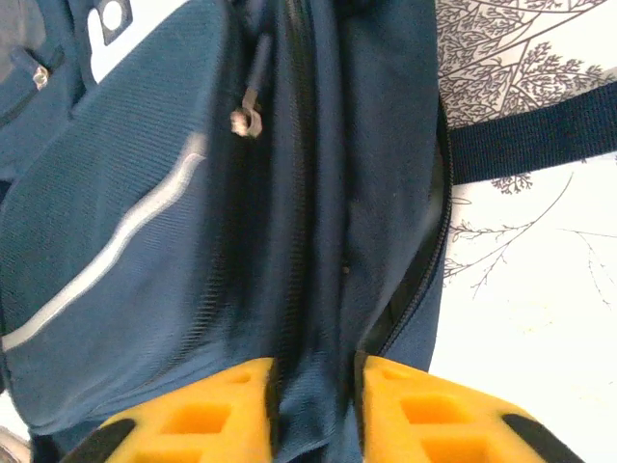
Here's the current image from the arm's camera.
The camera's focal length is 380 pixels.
Question: Horizontal and vertical move so the jaws point at the dark strap at (x=540, y=135)? In cm, please.
Answer: 8.9 to the right / 4.4 up

Question: How far ahead of the fingertips is the dark strap at (x=540, y=135), measured along the gripper's pointing direction? In cm, please. Leave out the unit.
Answer: 7.8

